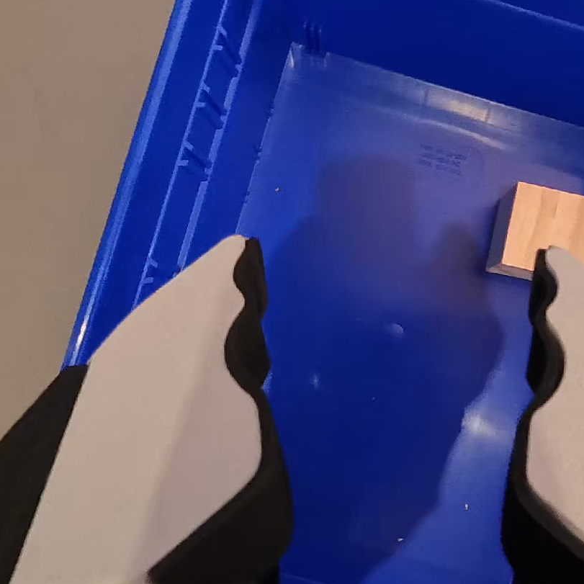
Prompt: the depth at the spot at (470, 397), in centimeters? Answer in a sentence.
Response: It's roughly 28.3 cm from the lens.

Prompt: Is the spot at (63, 563) farther from the camera than the spot at (428, 72), or is it the other way around? Answer in a sentence.
Response: I'd go with the spot at (428, 72).

Prompt: Work out how far the spot at (470, 397) is from the spot at (63, 563). Answer in centimeters. Tell me briefly.
Response: Straight line: 24.7 cm.

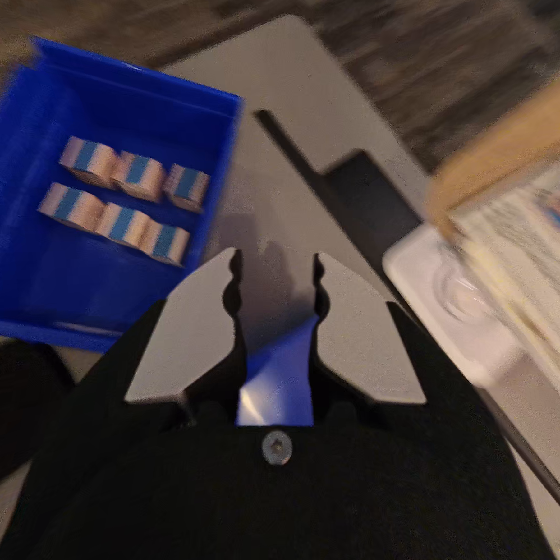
Prompt: the depth at the spot at (299, 285), in centimeters? Answer in a sentence.
Response: It's roughly 34.6 cm from the lens.

Prompt: Is the spot at (353, 291) farther from the camera than the spot at (103, 20), or is it the other way around? Answer in a sentence.
Response: I'd go with the spot at (103, 20).

Prompt: Work out how far the spot at (299, 285) is from the spot at (179, 69). Answer in centimeters. Tell me briefly.
Response: Straight line: 37.4 cm.

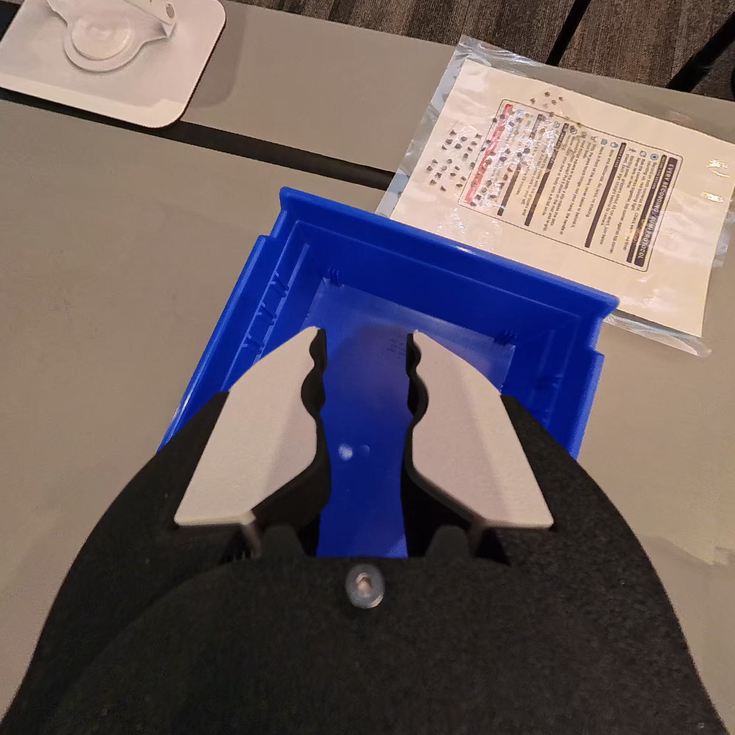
Prompt: the depth at the spot at (641, 155), in centimeters? Answer in a sentence.
Response: It's roughly 30.5 cm from the lens.

Prompt: Is the spot at (577, 445) farther from the camera than the spot at (517, 346), or is it the other way around? Answer in a sentence.
Response: I'd go with the spot at (517, 346).

Prompt: Work out how far the spot at (342, 172) is from the spot at (577, 445). Answer in centimeters. Tell me briefly.
Response: Straight line: 30.5 cm.

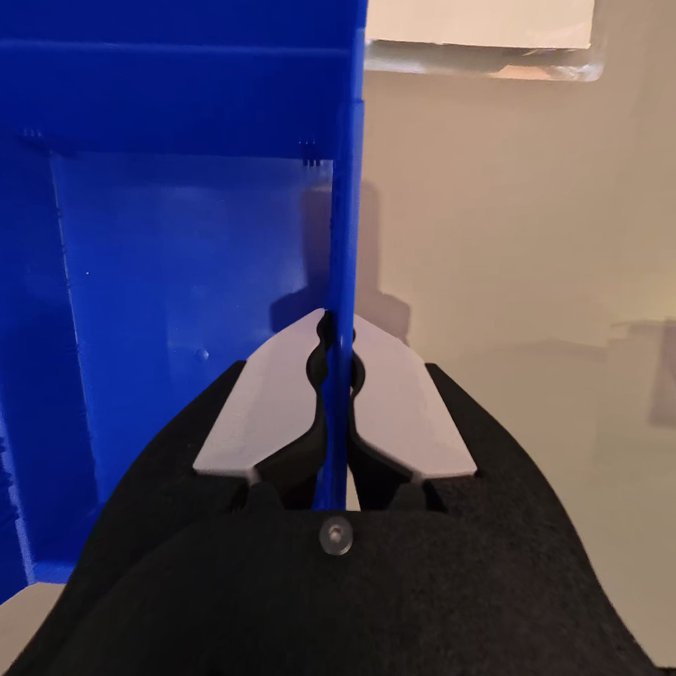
Prompt: the depth at the spot at (59, 68), in centimeters? Answer in a sentence.
Response: It's roughly 11.6 cm from the lens.

Prompt: Is the spot at (658, 526) farther from the camera than the spot at (296, 147), or is it the other way around? Answer in a sentence.
Response: I'd go with the spot at (658, 526).

Prompt: Work out how far the spot at (110, 193) is from the spot at (663, 405). Answer in centimeters. Tell me briefly.
Response: Straight line: 42.8 cm.

